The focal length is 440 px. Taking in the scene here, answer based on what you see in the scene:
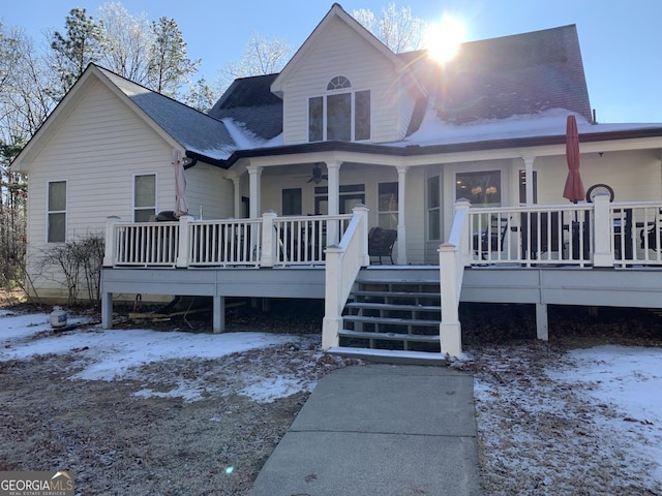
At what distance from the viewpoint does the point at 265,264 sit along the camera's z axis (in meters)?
7.32

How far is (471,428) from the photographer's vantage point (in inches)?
134

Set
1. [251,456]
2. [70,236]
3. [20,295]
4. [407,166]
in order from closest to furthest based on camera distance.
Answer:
[251,456]
[407,166]
[70,236]
[20,295]

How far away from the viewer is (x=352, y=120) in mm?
10492

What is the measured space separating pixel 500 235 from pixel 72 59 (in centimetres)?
2360

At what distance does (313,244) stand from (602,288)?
4.12 metres

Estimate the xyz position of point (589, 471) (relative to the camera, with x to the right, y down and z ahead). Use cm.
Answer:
(161, 140, 273)

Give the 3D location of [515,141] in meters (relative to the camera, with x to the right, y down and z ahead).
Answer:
(3.52, -2.04, 8.35)

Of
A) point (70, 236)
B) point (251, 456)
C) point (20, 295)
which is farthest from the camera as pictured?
point (20, 295)

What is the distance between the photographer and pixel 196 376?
5.13 meters

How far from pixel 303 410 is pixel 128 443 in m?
1.42

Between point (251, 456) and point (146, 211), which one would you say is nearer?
point (251, 456)

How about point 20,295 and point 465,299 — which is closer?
point 465,299

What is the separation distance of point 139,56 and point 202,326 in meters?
21.7

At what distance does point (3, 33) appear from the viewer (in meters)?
21.5

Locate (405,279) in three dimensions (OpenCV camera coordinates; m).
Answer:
(1.13, 0.48, 6.61)

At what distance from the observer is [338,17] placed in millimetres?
10367

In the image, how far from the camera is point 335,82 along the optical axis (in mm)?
10664

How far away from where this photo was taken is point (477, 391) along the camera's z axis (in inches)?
165

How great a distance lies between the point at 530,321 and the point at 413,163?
3936 millimetres

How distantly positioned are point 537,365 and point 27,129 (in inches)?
1067

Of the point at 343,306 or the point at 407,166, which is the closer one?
the point at 343,306

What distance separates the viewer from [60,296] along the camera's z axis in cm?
1138
